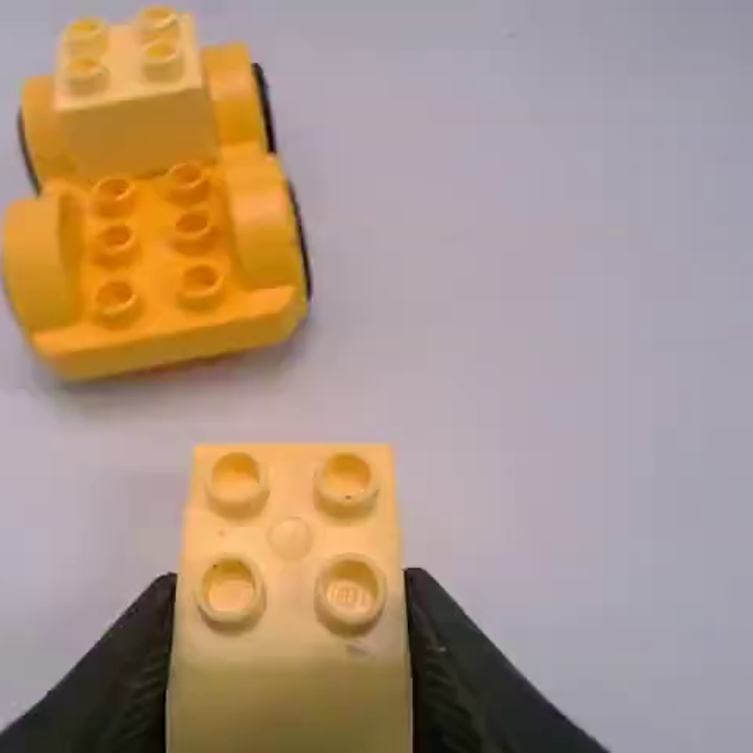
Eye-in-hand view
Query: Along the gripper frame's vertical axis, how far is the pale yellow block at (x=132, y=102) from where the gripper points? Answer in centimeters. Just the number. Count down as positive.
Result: -6.9
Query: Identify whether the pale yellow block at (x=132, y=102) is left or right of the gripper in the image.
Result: left
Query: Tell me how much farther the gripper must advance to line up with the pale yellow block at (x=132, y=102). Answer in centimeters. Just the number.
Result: 7.0
